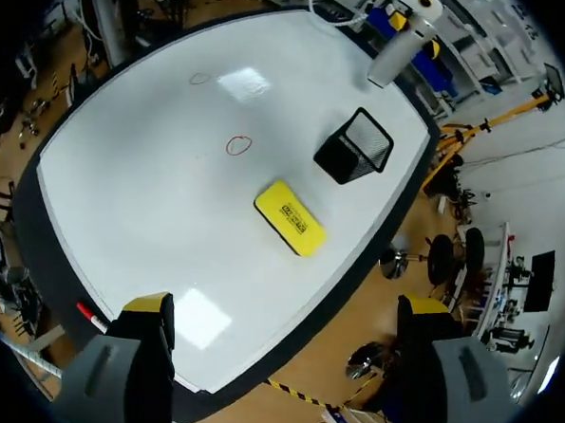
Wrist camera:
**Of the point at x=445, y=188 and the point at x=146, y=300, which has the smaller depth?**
The point at x=146, y=300 sits closer.

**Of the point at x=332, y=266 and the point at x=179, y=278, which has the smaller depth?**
The point at x=179, y=278 sits closer.

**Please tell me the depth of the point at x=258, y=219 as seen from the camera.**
About 0.288 m.

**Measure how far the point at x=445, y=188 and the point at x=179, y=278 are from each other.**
Best guess: 1.956 m.

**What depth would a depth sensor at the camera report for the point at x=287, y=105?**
0.327 m, roughly.

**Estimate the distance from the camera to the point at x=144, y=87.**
The point at x=144, y=87 sits about 0.249 m away.

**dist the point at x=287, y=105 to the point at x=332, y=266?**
I'd say 0.293 m.

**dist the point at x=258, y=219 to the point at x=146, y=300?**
Just about 0.217 m.

